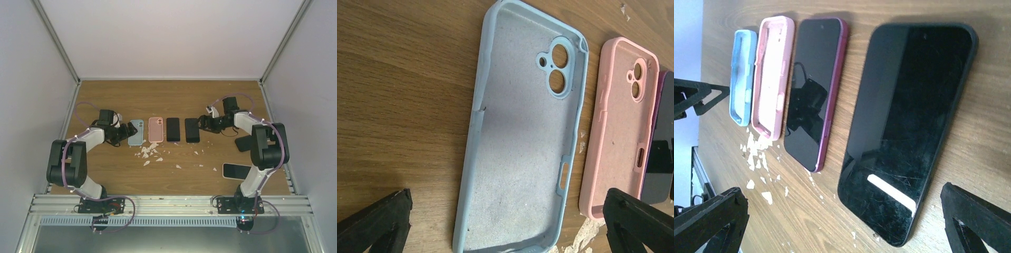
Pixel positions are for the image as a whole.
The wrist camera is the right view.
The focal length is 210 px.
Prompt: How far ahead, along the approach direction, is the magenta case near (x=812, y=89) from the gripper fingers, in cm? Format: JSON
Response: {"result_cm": 12.4}

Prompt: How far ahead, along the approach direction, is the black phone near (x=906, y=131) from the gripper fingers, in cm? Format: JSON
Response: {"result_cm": 4.6}

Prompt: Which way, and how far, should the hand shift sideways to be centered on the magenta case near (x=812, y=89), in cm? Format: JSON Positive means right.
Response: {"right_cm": -3.1}

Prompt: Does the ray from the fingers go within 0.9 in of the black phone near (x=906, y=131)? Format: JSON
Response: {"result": false}

